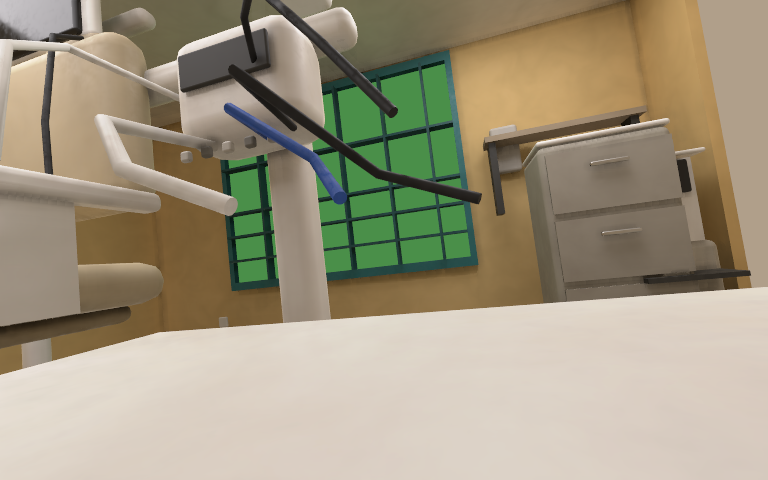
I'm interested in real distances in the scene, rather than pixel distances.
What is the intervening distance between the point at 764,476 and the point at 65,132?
2140mm

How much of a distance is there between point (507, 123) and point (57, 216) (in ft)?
10.677

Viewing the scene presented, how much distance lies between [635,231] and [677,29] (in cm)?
169.0

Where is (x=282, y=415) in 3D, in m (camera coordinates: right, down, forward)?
(-0.064, 0.110, 0.199)

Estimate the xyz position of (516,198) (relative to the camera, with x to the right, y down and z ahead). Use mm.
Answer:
(1280, -401, 3065)

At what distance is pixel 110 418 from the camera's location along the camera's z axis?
22.7 centimetres

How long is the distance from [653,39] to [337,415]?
376.5 centimetres

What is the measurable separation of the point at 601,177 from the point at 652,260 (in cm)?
59.5

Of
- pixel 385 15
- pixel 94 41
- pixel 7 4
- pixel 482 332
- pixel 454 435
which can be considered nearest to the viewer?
pixel 454 435

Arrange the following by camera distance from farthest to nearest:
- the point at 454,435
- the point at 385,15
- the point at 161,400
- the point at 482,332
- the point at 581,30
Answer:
the point at 581,30, the point at 385,15, the point at 482,332, the point at 161,400, the point at 454,435

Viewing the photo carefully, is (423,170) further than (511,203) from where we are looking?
Yes

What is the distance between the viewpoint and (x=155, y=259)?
406.8cm

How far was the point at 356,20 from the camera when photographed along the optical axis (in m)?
2.750

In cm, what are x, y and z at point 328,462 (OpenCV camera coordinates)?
(-2.6, 10.2, 14.6)

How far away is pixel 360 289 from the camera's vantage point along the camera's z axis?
3.426m

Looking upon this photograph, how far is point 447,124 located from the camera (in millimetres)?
3136

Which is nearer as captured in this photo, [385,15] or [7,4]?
[7,4]

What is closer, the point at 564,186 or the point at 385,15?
the point at 564,186

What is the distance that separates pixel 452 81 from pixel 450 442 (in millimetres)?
3532

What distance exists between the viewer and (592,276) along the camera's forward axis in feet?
6.687

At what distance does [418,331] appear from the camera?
1.241 feet

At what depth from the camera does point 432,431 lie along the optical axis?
0.529 feet

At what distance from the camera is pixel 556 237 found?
2.113 metres
